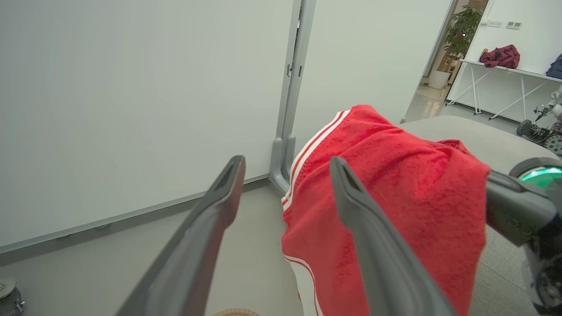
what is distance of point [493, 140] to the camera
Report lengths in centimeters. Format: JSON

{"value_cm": 72}

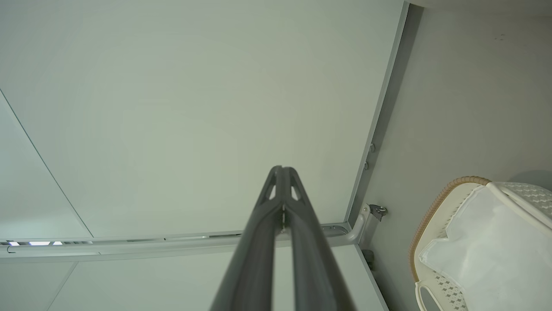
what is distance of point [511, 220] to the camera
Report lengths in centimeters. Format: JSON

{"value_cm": 35}

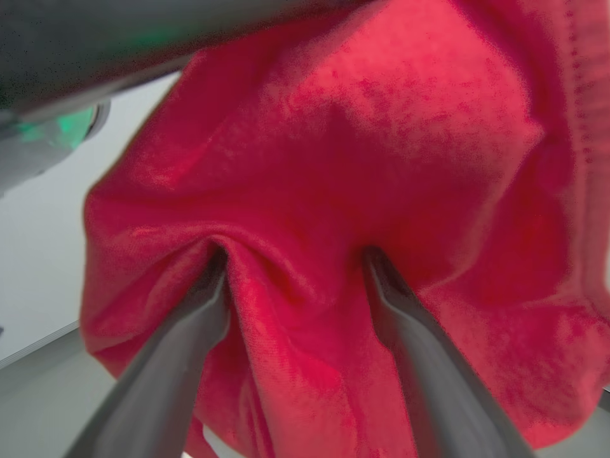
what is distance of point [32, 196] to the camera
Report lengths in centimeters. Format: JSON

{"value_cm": 43}

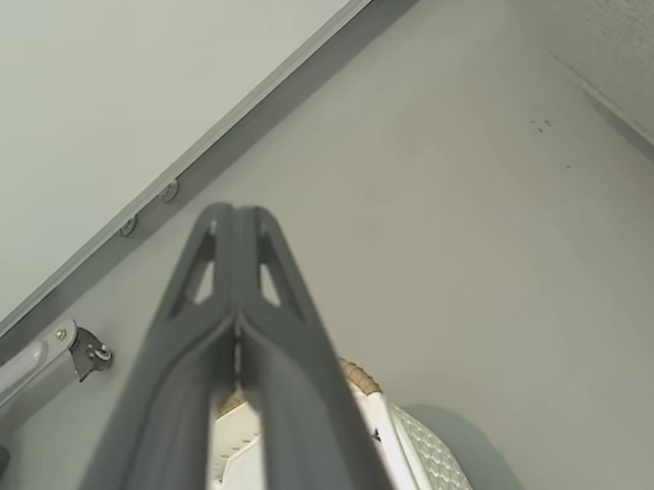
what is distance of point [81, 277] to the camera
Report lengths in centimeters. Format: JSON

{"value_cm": 98}

